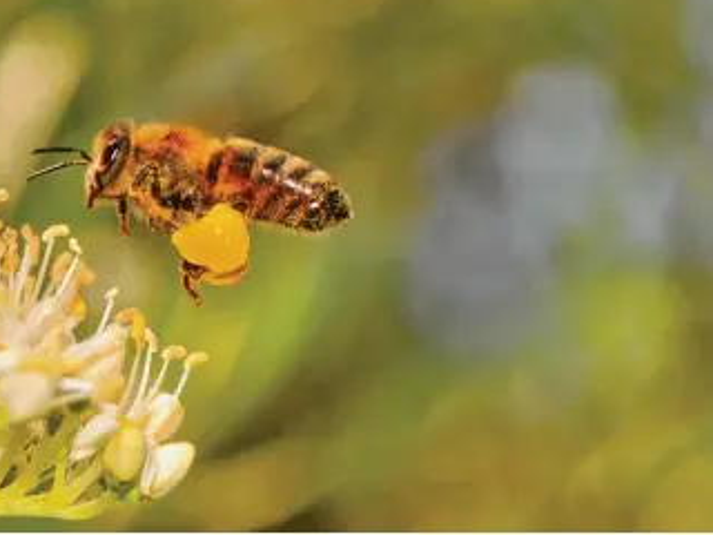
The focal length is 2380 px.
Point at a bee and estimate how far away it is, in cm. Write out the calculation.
Location: (203, 183)
Endpoints: (34, 152), (350, 208)
Span in pixels = √((350 − 34)² + (208 − 152)²) = 321 px
Physical span ≈ 1.6 cm
Depth = focal length × physical span / span in pixels = 2380 × 1.6 / 321 = 11.9 cm
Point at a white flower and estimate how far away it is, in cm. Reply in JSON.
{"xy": [143, 426], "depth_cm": 10.7}
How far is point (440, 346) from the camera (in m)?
0.142
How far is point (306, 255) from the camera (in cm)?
13.6
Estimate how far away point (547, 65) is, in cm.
14.1
